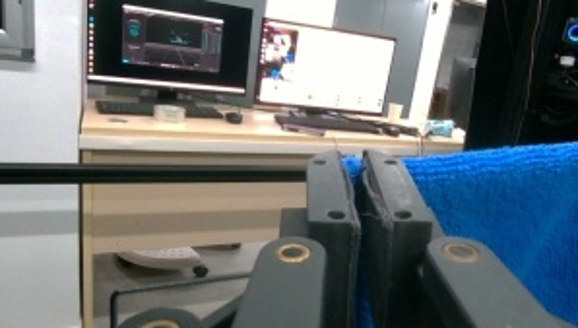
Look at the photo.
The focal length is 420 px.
Given 0.2 metres, is the cloth at (526, 222) nearer the camera than that?
Options: Yes | No
Yes
Quick one: depth of pixel (220, 264)?
Options: 2.01 metres | 3.87 metres
2.01 metres
Ranking pixel (251, 144) and pixel (400, 96) by distance from the camera, which comes out farther?
Options: pixel (251, 144) | pixel (400, 96)
pixel (400, 96)
pixel (80, 103) vs pixel (247, 45), which is further away
Options: pixel (80, 103) | pixel (247, 45)
pixel (247, 45)
Q: distance between pixel (220, 264) and pixel (80, 103)?
Options: 1.02 metres | 0.29 metres | 0.54 metres
1.02 metres
For pixel (268, 204) and pixel (4, 51), which is farther from the camera?
Options: pixel (4, 51) | pixel (268, 204)
pixel (268, 204)
